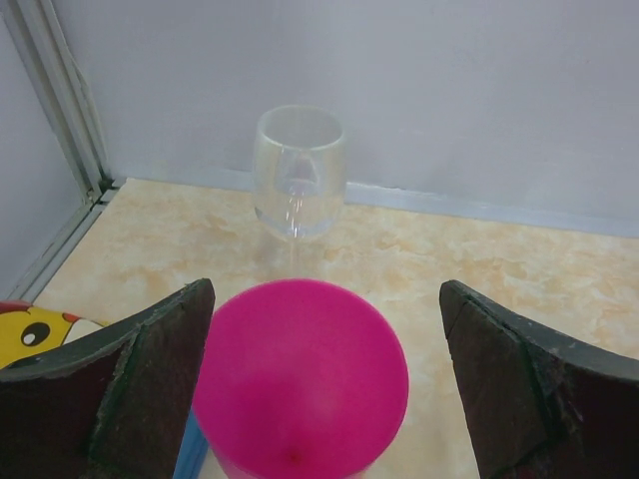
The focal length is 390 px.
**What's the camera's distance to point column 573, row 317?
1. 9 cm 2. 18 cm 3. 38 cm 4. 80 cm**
3. 38 cm

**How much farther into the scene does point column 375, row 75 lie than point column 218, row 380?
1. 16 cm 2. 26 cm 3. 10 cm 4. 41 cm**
2. 26 cm

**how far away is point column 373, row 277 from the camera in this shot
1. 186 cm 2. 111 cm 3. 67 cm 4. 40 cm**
4. 40 cm

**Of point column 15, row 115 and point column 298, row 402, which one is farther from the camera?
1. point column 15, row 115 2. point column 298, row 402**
1. point column 15, row 115

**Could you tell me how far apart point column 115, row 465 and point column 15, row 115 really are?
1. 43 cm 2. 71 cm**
1. 43 cm

